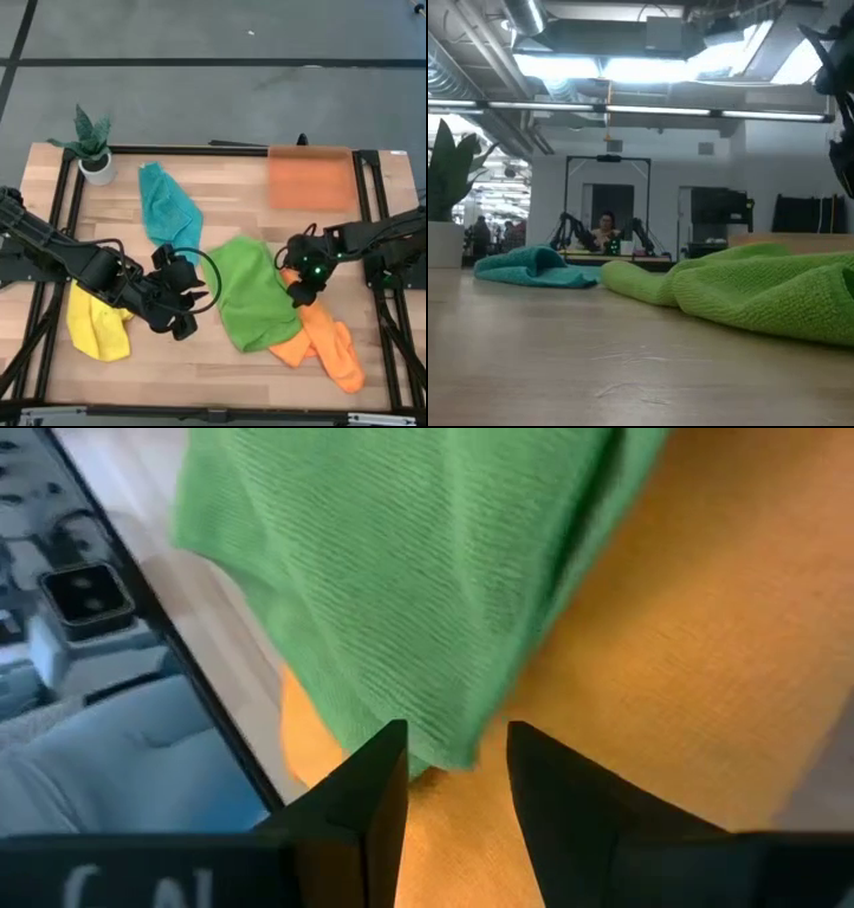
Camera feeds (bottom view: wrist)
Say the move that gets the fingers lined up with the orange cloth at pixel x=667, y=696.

3.9 cm right, 2.0 cm up.

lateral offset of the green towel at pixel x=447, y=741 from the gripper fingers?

0.5 cm left.

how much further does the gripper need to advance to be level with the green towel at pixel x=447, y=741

About 1.1 cm.

